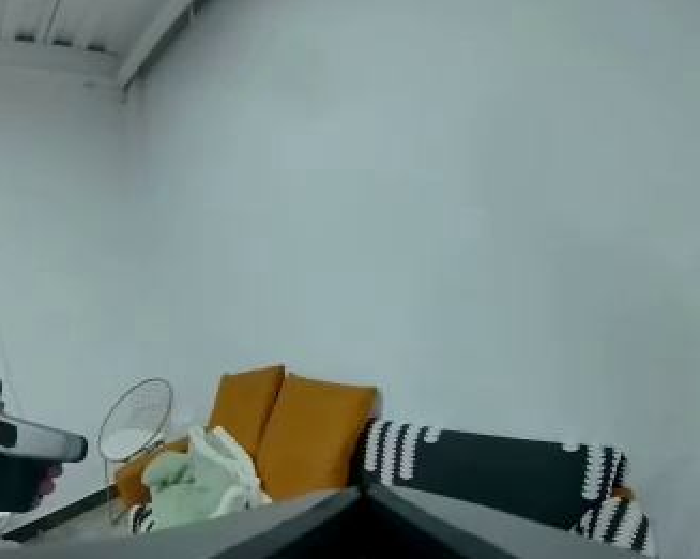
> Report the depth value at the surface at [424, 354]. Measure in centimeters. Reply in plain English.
The z-distance from the camera to the surface at [424, 354] is 94.0 centimeters.
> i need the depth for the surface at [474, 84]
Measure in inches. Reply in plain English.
From the viewpoint of this photo, the surface at [474, 84] is 31.5 inches away.
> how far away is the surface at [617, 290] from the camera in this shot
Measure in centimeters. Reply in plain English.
The distance between the lens and the surface at [617, 290] is 63.0 centimeters.
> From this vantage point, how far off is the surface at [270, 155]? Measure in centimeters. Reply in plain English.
Relative to the camera, the surface at [270, 155] sits at a depth of 126.6 centimeters.
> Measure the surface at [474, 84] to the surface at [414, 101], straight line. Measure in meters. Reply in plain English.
Measured point to point, the surface at [474, 84] and the surface at [414, 101] are 0.179 meters apart.
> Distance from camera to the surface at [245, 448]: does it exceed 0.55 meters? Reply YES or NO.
YES
